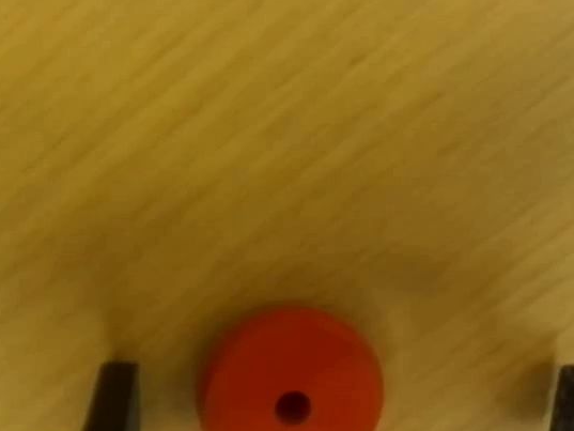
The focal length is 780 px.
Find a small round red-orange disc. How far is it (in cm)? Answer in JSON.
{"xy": [290, 389], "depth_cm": 15.4}
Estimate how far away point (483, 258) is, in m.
0.157
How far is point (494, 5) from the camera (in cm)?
14.2
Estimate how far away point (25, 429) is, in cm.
16.4
